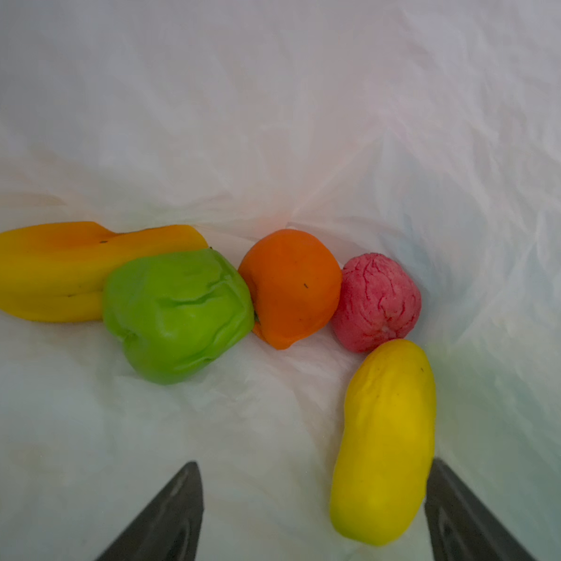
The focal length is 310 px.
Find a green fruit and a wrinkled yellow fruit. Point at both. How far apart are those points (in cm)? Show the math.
Green fruit: pixel (178, 299), depth ≈ 16.0 cm
Wrinkled yellow fruit: pixel (43, 268), depth ≈ 16.4 cm
Difference across the image ≈ 7.4 cm
Depth difference = 16.4 − 16.0 = 0.4 cm
Total distance = √(difference across the image² + depth difference²) = √(7.4² + 0.4²) = 7.4 cm
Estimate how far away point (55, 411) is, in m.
0.163
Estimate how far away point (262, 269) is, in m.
0.195
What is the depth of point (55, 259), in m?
0.167
